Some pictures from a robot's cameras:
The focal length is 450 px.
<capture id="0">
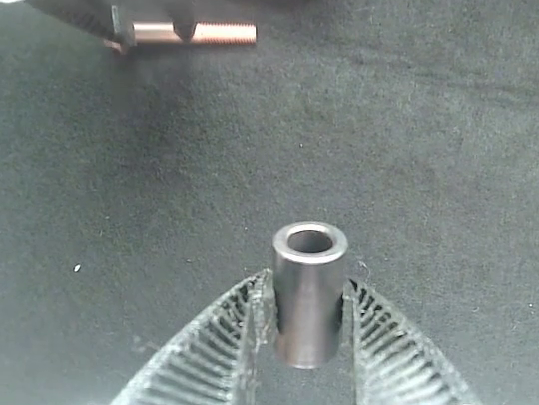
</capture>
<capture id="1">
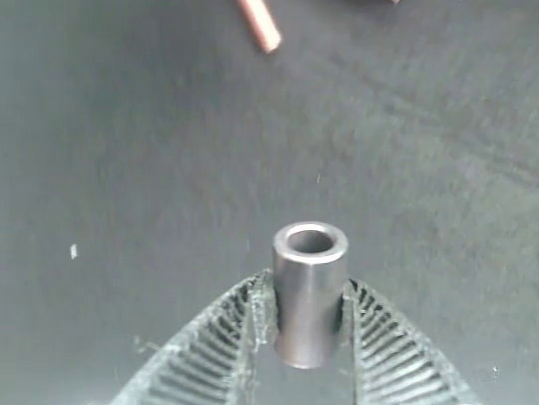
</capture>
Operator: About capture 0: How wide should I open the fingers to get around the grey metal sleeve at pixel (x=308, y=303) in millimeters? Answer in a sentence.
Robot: A grasp on the grey metal sleeve at pixel (x=308, y=303) requires a jaw opening of about 18 mm.
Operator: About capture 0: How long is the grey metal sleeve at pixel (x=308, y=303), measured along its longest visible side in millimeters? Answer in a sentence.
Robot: The actual length of the grey metal sleeve at pixel (x=308, y=303) is close to 42 mm.
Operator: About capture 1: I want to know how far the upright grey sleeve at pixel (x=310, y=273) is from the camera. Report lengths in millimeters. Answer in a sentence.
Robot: Seen from the camera, the upright grey sleeve at pixel (x=310, y=273) lies at a depth of 115 mm.
